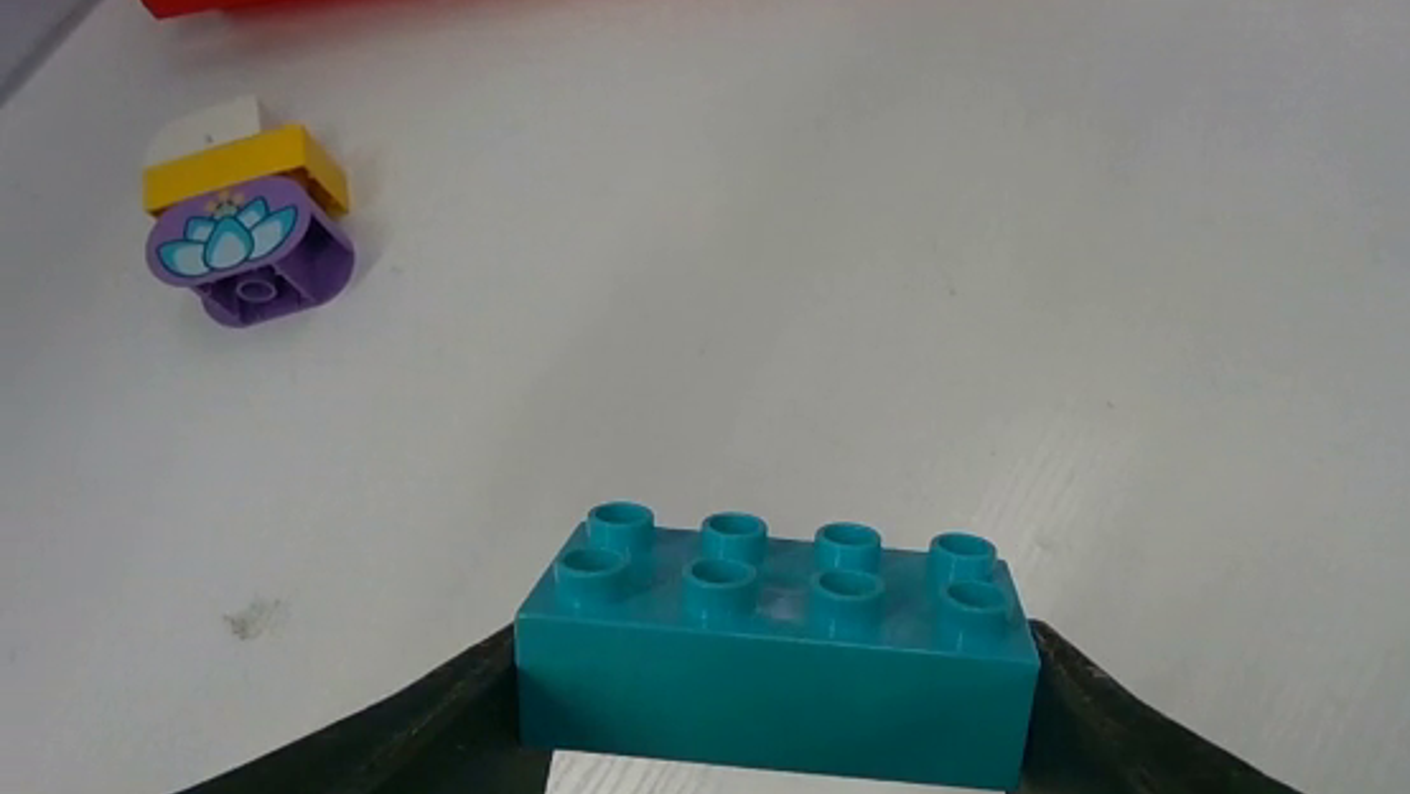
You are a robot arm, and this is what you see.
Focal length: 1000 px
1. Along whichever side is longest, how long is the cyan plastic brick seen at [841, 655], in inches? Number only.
2.5
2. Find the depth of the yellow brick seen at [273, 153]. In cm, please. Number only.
36.4
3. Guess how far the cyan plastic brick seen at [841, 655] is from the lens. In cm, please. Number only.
11.7
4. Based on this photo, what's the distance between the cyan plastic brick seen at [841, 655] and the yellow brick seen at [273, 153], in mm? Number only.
354
